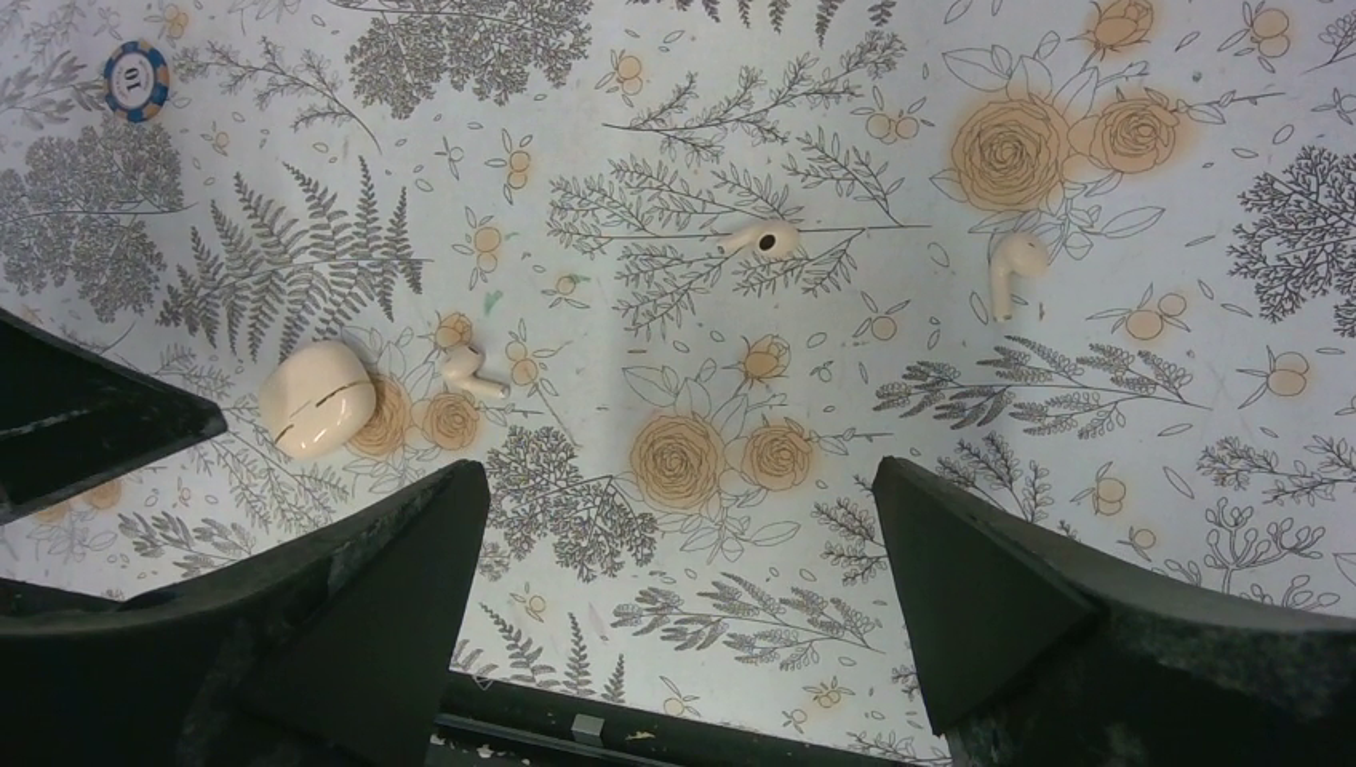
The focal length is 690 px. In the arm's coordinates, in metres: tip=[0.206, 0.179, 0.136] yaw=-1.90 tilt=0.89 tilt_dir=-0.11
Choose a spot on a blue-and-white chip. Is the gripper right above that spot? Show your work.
Blue-and-white chip: at (136, 77)
Going straight down, the gripper lands at: (770, 433)
Error right in the image ≈ -0.323 m
Error up in the image ≈ 0.177 m
Image right, in the arm's axes = (cos(yaw), sin(yaw)) = (cos(-1.90), sin(-1.90)) = (-0.323, -0.946)
Image up, in the arm's axes = (-sin(yaw), cos(yaw)) = (0.946, -0.323)
Move = error right × image right + error up × image up = -0.323 × (-0.323, -0.946) + 0.177 × (0.946, -0.323) = (0.272, 0.248) m
Goal = tip + move = (0.206, 0.179) + (0.272, 0.248) = (0.478, 0.427) m
Length of the move = √(0.272² + 0.248²) = 0.368 m
Lined up (within 0.02 m)? 0.368 ≥ 0.02, so no
